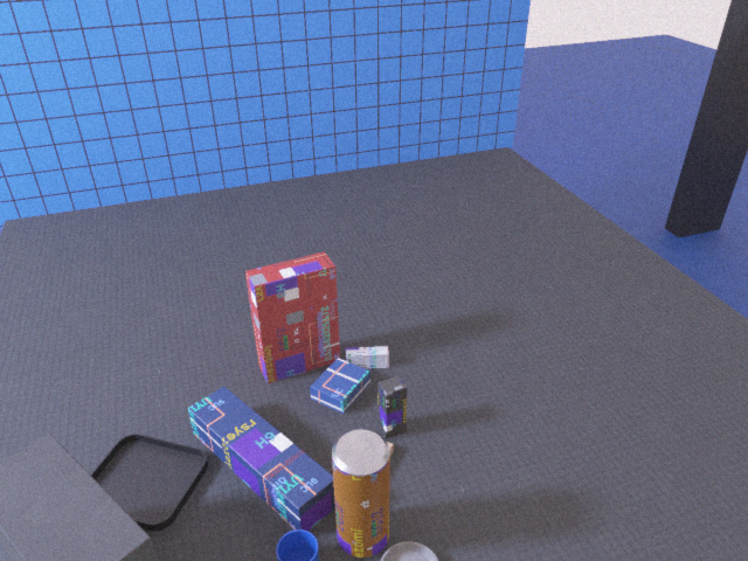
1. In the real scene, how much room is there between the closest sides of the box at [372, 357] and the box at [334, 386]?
0.6cm.
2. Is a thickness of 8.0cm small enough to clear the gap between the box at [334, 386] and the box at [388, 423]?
No.
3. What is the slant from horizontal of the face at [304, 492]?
0 deg.
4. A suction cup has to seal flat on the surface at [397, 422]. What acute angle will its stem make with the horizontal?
0 deg.
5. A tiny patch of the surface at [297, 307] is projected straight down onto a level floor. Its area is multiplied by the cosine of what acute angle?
90 deg.
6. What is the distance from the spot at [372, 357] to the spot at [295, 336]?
11.0cm.
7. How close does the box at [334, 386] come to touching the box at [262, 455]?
8.6cm.
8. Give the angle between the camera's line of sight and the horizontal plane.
34 deg.
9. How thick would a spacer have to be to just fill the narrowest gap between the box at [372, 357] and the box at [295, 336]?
0.8cm.
